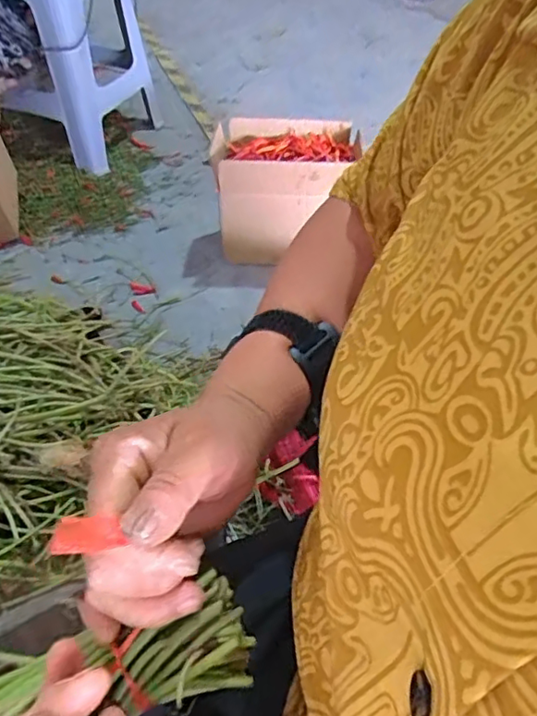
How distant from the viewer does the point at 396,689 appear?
17.2cm

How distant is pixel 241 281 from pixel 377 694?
3.567 feet

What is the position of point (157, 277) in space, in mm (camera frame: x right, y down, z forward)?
(-236, -173, 1234)

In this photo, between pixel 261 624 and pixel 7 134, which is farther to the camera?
pixel 7 134

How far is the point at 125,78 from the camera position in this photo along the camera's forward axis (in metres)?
1.56

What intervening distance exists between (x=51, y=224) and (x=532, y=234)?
1376 millimetres

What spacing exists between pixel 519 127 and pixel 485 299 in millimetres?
60

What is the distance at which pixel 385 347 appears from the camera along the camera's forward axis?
193mm

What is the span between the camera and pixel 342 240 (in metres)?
0.36

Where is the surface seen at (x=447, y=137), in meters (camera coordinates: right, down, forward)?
(0.081, -0.100, 0.253)

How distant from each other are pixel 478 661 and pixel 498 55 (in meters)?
0.20

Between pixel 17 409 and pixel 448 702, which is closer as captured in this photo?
pixel 448 702

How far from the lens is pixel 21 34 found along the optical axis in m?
1.42

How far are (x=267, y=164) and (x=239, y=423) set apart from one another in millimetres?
900

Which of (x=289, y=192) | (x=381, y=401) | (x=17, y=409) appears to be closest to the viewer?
(x=381, y=401)

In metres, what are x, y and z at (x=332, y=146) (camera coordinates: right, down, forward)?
(0.133, -0.441, 1.176)

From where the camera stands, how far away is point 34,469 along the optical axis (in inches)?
19.71

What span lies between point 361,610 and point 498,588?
0.209 feet

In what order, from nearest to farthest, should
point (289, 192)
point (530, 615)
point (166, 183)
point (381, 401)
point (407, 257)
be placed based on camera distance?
point (530, 615), point (381, 401), point (407, 257), point (289, 192), point (166, 183)

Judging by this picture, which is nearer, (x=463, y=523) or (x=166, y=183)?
(x=463, y=523)

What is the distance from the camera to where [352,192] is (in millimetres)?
371

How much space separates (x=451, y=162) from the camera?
0.21m

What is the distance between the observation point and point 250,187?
3.669ft
